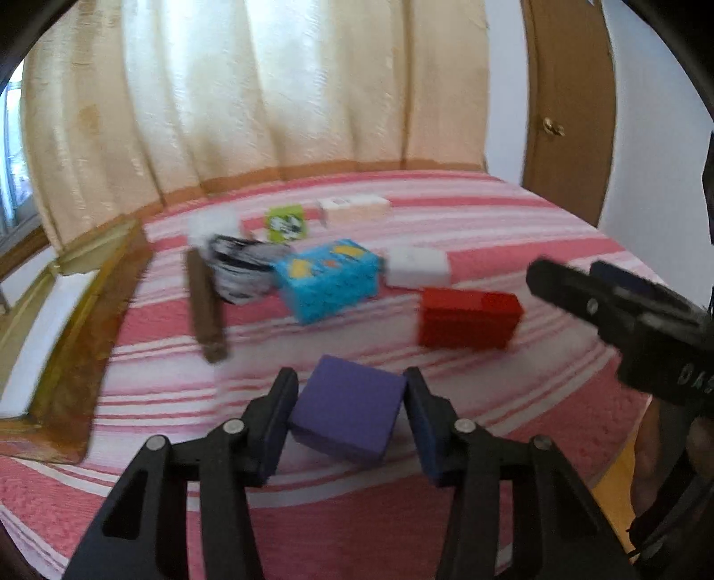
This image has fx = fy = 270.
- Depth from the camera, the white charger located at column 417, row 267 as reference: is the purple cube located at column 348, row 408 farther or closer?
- Closer.
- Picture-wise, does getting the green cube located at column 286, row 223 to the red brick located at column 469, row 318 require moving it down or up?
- Down.
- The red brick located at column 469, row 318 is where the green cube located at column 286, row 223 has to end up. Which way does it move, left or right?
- Right.
